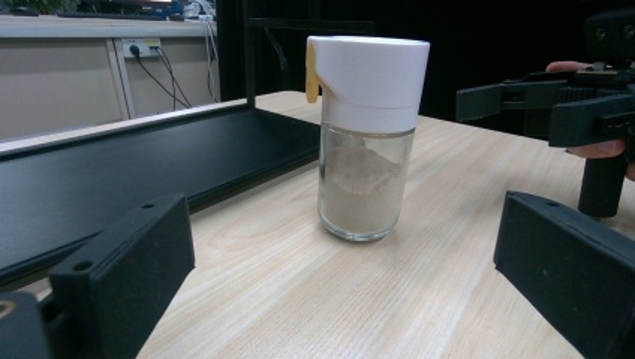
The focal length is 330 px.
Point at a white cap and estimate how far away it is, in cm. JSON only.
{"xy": [367, 71], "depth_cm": 18.5}
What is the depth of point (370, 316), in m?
0.182
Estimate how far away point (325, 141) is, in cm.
22.6
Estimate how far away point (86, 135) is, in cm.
40.4
